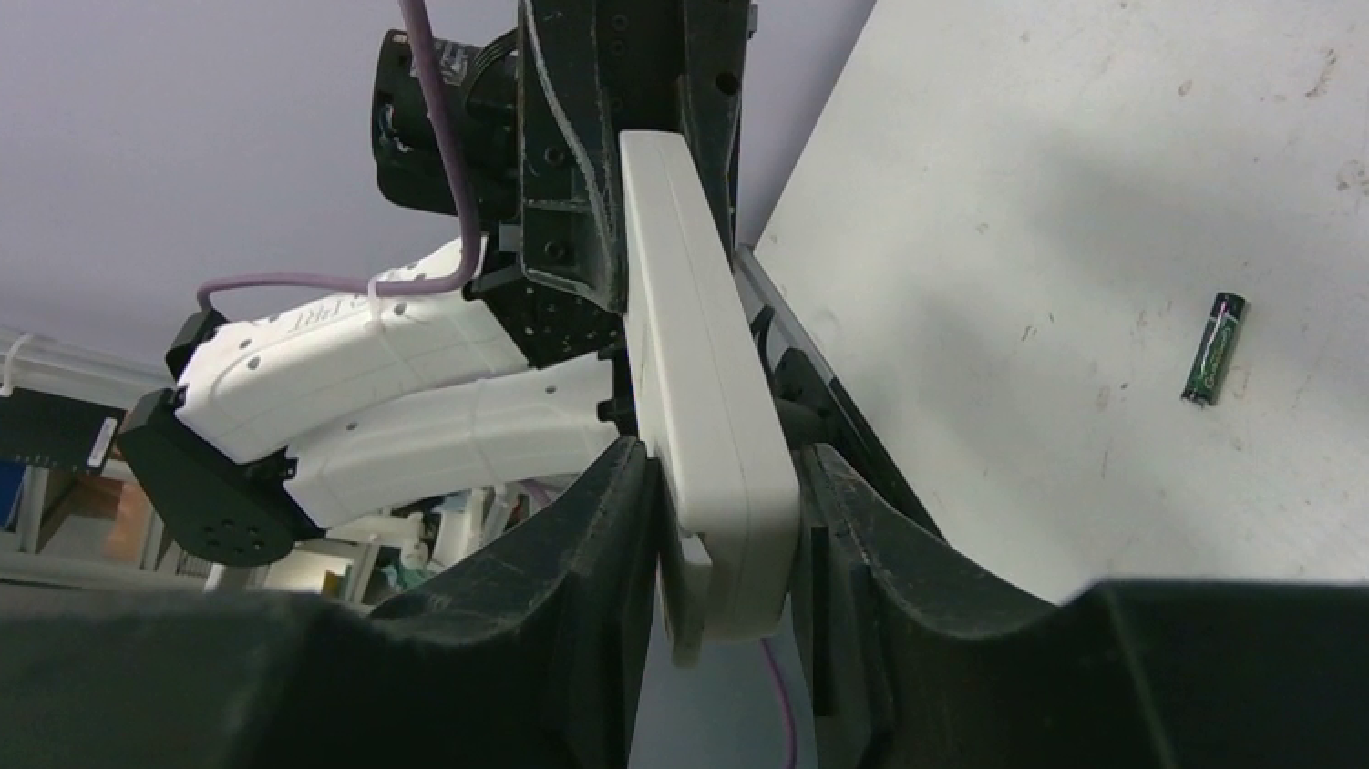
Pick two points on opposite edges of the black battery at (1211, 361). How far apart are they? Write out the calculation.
True size: about 4.3 cm
Edges: (1197, 403), (1233, 296)
Apparent size = sqrt((1233 - 1197)^2 + (403 - 296)^2) = 113 px
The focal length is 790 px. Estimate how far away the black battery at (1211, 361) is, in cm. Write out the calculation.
Depth = focal length * true size / apparent size = 790 * 4.3 / 113 = 30.1 cm
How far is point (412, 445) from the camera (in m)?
0.45
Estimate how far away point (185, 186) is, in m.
0.63
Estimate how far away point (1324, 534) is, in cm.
25.3
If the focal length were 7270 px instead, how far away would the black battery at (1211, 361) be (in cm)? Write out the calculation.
Depth = focal length * true size / apparent size = 7270 * 4.3 / 113 = 276.6 cm
